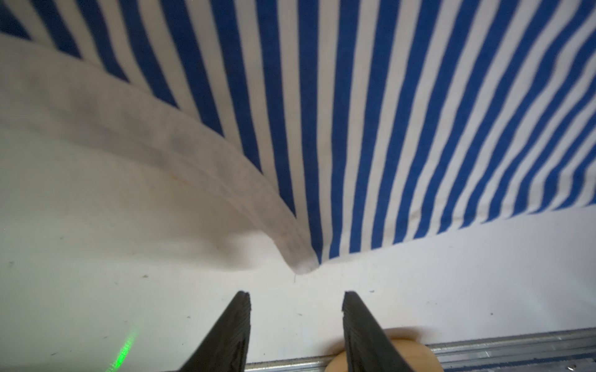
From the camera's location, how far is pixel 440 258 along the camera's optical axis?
112mm

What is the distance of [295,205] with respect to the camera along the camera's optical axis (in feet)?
0.268

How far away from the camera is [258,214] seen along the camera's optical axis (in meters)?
0.082

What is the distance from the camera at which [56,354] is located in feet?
0.531

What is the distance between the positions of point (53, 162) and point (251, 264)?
8.2 cm

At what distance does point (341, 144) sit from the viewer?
2.71 inches

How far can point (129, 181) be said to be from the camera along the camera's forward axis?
7.4 centimetres

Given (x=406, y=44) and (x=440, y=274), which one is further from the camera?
(x=440, y=274)

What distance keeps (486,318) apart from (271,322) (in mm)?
167

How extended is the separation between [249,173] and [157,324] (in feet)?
0.452

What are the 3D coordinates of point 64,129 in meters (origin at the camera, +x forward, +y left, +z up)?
(0.062, 0.070, 0.016)

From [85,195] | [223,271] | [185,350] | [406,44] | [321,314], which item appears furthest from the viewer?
[185,350]

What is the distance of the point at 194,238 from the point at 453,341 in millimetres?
238

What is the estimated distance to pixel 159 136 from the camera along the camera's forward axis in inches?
2.49

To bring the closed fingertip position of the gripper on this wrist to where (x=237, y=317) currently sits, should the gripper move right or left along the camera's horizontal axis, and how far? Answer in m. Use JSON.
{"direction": "left", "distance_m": 0.021}

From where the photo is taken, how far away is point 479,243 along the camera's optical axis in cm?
10.6

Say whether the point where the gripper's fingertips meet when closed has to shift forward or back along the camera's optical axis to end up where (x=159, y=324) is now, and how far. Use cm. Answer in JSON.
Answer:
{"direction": "forward", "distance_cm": 4.5}

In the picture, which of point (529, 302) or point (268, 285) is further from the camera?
point (529, 302)

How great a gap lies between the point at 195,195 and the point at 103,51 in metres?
0.045

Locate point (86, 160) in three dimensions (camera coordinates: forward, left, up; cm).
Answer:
(6.8, 7.0, 0.8)

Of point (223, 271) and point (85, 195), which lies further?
point (223, 271)

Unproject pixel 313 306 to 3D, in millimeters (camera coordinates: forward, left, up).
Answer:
(136, -11, -74)

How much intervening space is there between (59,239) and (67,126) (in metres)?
0.057

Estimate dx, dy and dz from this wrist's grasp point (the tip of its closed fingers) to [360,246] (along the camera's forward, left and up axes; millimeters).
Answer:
(3, -30, 24)

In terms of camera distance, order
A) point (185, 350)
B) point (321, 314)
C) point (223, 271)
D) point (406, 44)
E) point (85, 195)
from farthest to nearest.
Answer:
point (185, 350), point (321, 314), point (223, 271), point (85, 195), point (406, 44)

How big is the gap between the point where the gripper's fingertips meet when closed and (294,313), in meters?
0.056

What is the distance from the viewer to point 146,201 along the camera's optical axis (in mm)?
79
